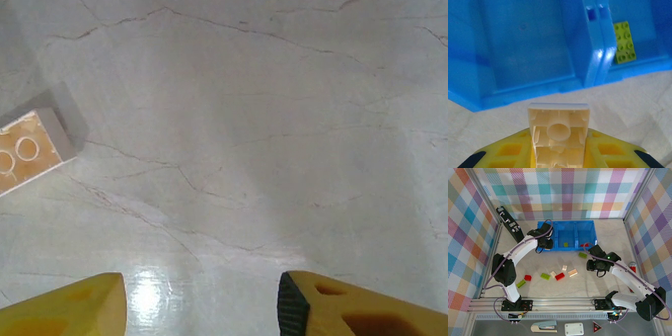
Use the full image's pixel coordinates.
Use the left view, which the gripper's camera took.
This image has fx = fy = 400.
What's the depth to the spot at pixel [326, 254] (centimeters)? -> 22.9cm
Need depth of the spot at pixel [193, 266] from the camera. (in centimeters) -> 23.5cm
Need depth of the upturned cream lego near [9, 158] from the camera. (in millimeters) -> 206mm
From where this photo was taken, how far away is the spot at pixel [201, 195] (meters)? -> 0.226m
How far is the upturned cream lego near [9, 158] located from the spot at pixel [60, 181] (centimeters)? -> 3.2cm
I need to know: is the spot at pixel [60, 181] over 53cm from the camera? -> no
